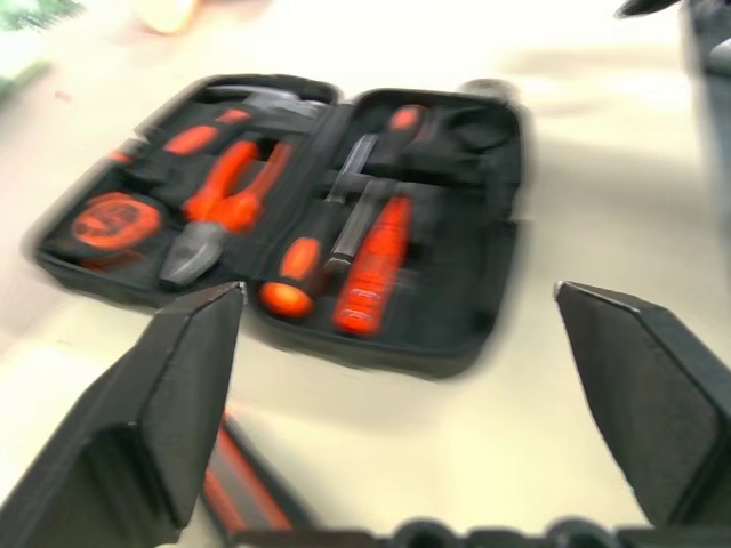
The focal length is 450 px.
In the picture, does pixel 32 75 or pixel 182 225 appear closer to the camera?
pixel 182 225

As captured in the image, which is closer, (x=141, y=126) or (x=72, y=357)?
(x=72, y=357)

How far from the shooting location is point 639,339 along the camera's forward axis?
7.3 cm

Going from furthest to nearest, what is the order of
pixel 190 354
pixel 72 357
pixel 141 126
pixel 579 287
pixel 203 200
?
pixel 141 126 → pixel 203 200 → pixel 72 357 → pixel 579 287 → pixel 190 354

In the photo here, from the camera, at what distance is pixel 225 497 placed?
182mm

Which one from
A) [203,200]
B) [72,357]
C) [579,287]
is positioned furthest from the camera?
[203,200]

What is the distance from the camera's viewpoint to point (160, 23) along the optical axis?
0.509 m

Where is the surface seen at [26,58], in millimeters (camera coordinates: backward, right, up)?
(-456, -343, 221)

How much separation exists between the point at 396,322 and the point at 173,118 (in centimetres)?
25.7

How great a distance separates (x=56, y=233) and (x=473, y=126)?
11.61 inches

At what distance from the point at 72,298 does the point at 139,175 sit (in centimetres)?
9.5

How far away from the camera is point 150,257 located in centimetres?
25.8

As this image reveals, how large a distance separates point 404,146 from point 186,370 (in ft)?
0.937

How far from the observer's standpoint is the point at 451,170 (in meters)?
0.315

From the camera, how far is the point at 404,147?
0.327 meters

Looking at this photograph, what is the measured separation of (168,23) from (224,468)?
51.4 centimetres

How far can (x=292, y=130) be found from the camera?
1.133 feet

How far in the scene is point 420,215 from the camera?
280mm

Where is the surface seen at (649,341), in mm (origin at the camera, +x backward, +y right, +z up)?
(-71, 45, -11)

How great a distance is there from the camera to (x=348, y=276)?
0.831 feet

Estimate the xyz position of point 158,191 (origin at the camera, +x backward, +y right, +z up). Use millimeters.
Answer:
(-302, -138, 57)

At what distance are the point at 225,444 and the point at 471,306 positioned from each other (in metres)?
0.137

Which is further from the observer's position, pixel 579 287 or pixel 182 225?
pixel 182 225
